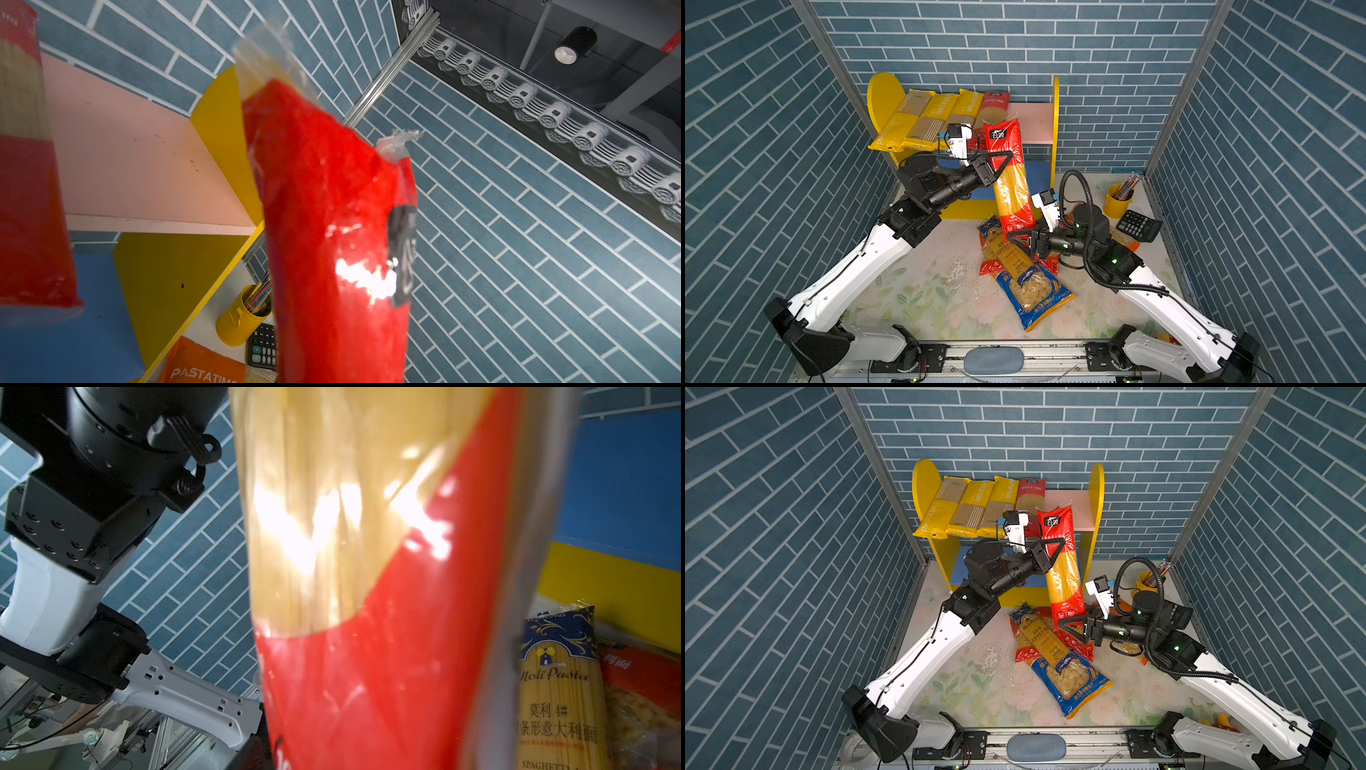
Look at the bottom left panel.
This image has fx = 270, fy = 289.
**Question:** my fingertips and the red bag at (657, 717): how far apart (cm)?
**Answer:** 33.7 cm.

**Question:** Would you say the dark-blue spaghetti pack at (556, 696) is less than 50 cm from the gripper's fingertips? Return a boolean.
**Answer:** True

